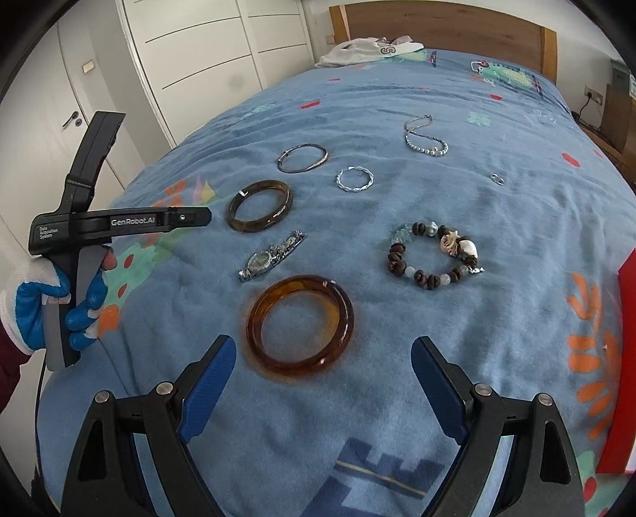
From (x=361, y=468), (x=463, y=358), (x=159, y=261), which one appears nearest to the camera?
(x=361, y=468)

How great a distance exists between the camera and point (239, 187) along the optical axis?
0.942ft

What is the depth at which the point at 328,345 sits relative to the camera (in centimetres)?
14.7

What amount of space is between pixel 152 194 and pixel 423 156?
46.6 centimetres

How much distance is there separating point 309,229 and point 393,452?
0.186m

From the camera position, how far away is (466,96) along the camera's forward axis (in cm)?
43.0

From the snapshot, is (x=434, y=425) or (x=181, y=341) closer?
(x=434, y=425)

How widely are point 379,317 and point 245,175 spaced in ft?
0.836

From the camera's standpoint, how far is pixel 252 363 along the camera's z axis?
155 mm

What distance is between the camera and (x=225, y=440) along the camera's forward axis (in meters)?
0.122

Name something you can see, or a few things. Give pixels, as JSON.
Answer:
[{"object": "amber bangle", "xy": [300, 324]}]

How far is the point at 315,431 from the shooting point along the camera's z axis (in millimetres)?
120

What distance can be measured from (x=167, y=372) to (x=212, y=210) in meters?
0.194

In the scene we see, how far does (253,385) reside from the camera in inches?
5.66

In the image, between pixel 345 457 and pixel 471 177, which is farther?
pixel 471 177

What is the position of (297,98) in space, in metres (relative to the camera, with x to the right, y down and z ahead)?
(-0.070, -0.456, 0.528)

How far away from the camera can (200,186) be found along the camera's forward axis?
12.60 inches

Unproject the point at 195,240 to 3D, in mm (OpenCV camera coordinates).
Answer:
(-143, -34, 247)
